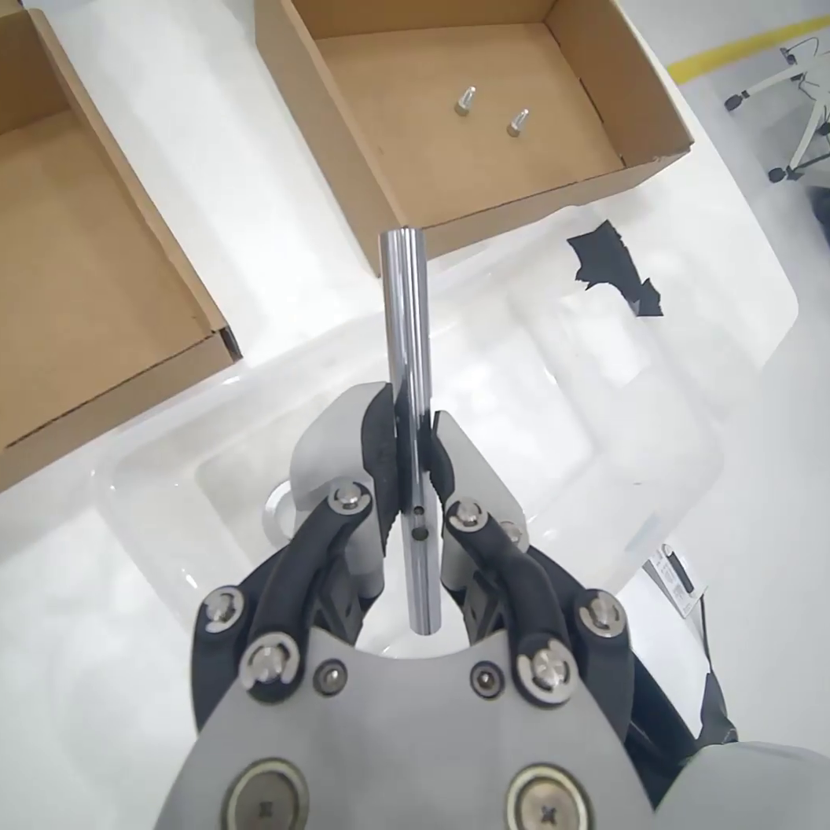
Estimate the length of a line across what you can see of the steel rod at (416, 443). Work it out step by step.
Physical span ≈ 14.4 cm
Edge pixels: (401, 227), (430, 634)
Apparent span = √((430 - 401)² + (634 - 227)²) = 408 px
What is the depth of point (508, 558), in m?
0.079
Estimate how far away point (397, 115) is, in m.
0.309
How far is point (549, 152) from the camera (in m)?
0.355
